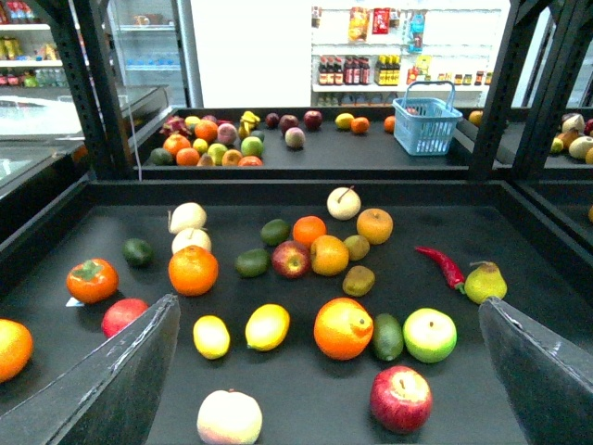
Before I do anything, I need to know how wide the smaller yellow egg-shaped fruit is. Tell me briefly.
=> The width of the smaller yellow egg-shaped fruit is 0.060 m.
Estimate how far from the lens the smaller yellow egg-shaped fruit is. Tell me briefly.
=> The distance from the camera to the smaller yellow egg-shaped fruit is 0.587 m.
